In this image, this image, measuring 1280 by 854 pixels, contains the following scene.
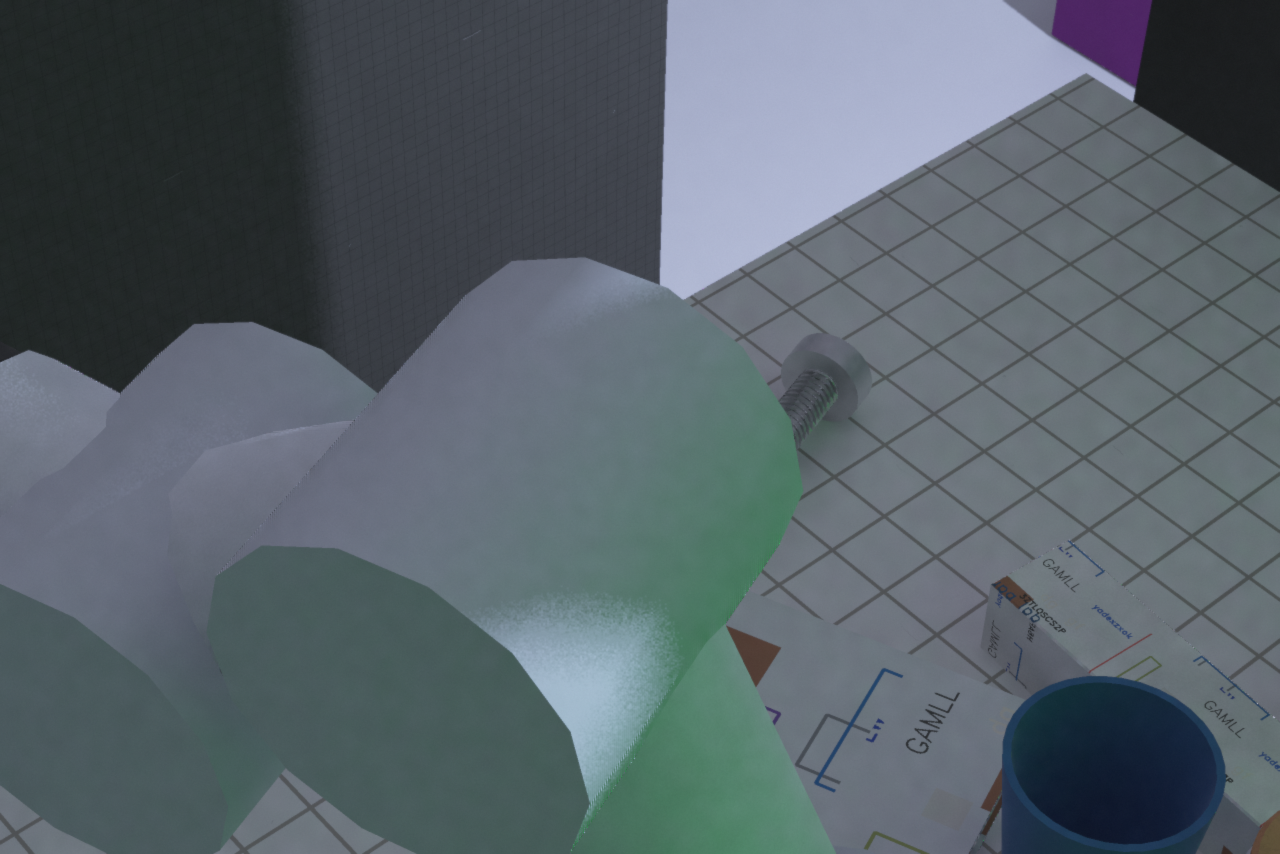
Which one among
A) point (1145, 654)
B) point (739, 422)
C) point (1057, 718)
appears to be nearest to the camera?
point (739, 422)

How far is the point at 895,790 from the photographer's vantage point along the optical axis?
0.953 metres

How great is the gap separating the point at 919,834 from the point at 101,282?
0.648 meters

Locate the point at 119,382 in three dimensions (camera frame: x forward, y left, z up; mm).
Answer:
(1448, 296, 25)

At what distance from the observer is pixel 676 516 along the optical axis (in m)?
0.586

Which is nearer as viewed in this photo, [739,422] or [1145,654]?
[739,422]

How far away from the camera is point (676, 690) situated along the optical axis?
23.74 inches

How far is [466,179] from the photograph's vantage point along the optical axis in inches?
61.16

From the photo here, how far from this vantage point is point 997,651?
1.015 m

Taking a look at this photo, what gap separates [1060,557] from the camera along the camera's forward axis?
3.308ft

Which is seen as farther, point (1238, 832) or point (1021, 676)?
point (1021, 676)

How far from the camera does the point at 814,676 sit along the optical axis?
39.08 inches

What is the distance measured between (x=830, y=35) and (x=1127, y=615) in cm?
159.9

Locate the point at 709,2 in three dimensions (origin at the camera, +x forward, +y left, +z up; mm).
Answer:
(2555, -70, 426)

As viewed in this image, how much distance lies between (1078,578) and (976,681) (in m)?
0.058

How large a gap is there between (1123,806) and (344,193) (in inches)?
28.53

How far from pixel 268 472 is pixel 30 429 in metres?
0.083

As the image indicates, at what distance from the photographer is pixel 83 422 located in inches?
26.75

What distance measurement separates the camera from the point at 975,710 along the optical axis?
0.982 meters

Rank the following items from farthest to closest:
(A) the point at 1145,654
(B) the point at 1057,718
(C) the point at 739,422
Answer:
(A) the point at 1145,654 > (B) the point at 1057,718 > (C) the point at 739,422

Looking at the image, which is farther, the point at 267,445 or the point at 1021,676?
the point at 1021,676

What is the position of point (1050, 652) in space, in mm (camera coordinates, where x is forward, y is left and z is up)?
(983, -159, -87)

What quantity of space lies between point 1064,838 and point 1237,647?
22.4 cm
